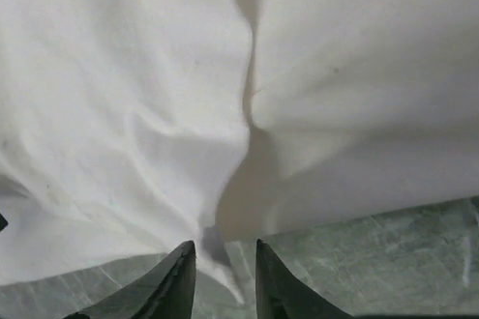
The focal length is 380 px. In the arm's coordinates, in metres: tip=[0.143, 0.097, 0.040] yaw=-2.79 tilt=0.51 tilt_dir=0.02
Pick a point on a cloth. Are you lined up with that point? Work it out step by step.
Cloth: pixel (132, 114)
Spot straight below the gripper: (250, 217)
Error right in the picture ≈ -0.052 m
Error up in the picture ≈ 0.037 m
Picture right, in the arm's axes = (cos(yaw), sin(yaw)) = (cos(-2.79), sin(-2.79)) = (-0.939, -0.344)
Picture up, in the arm's axes = (-sin(yaw), cos(yaw)) = (0.344, -0.939)
Move = error right × picture right + error up × picture up = -0.052 × (-0.939, -0.344) + 0.037 × (0.344, -0.939) = (0.062, -0.017) m
New position = tip + move = (0.143, 0.097) + (0.062, -0.017) = (0.205, 0.080) m
Length of the move = √(0.062² + (-0.017)²) = 0.064 m
Lined up (within 0.02 m)? 0.064 ≥ 0.02, so no
